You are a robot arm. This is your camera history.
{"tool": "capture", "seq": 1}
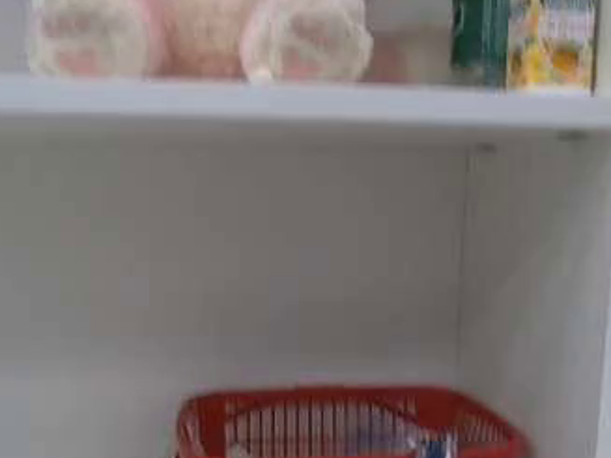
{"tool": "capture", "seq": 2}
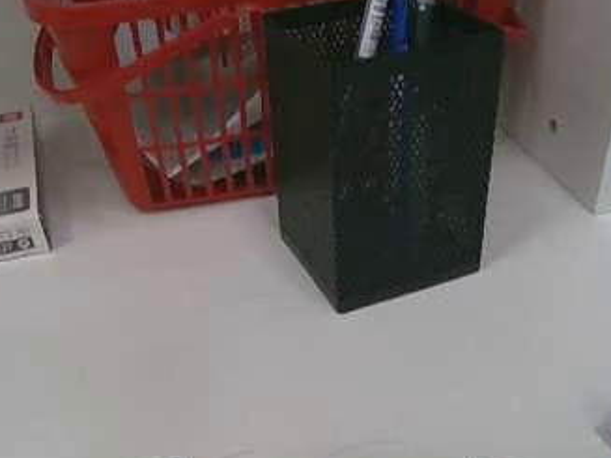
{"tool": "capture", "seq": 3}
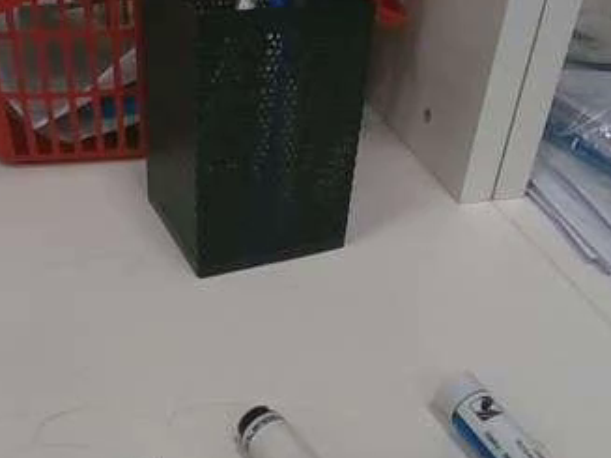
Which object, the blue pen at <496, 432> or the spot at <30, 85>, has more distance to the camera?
spot at <30, 85>
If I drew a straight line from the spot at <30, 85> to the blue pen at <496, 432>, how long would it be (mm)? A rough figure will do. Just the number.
259
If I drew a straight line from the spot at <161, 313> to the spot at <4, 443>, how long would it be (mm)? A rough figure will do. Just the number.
81
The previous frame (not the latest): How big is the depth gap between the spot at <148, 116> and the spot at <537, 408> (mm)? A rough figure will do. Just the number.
93
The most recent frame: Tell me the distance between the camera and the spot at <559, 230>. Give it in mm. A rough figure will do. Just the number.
365
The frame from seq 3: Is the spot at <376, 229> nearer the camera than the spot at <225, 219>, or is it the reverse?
spot at <225, 219>
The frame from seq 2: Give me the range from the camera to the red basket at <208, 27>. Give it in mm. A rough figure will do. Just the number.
325
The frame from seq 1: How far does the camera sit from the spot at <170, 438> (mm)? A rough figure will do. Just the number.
635
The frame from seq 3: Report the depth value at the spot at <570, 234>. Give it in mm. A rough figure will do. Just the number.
357
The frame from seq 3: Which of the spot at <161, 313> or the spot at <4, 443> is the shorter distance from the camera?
spot at <4, 443>
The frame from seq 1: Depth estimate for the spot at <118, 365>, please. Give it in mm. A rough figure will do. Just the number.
624
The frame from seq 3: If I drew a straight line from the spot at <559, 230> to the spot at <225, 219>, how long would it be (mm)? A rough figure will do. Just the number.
171
